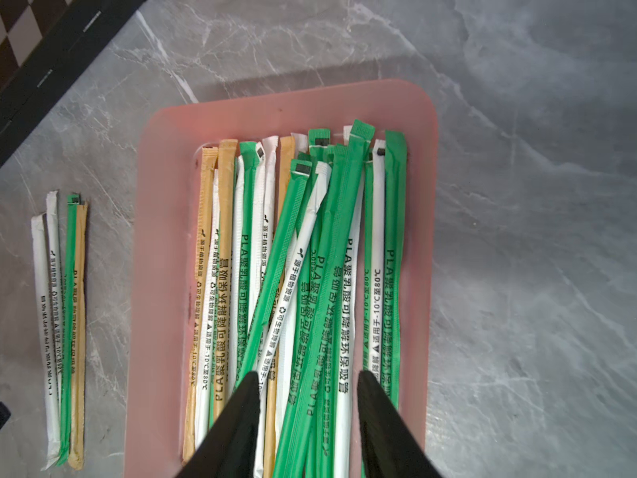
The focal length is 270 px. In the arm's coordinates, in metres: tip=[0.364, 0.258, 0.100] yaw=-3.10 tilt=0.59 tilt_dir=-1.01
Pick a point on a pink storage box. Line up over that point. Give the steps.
Pink storage box: pixel (167, 143)
Going straight down, the gripper lands at: (350, 326)
Offset right in the image ≈ -0.132 m
Offset up in the image ≈ 0.117 m
Image right, in the arm's axes = (cos(yaw), sin(yaw)) = (cos(-3.10), sin(-3.10)) = (-0.999, -0.042)
Image up, in the arm's axes = (-sin(yaw), cos(yaw)) = (0.042, -0.999)
Move = offset right × image right + offset up × image up = -0.132 × (-0.999, -0.042) + 0.117 × (0.042, -0.999) = (0.137, -0.111) m
New position = tip + move = (0.364, 0.258) + (0.137, -0.111) = (0.501, 0.147) m
Distance to move = √(0.137² + (-0.111)²) = 0.176 m
Lined up before moving (within 0.02 m)? 0.176 ≥ 0.02, so no
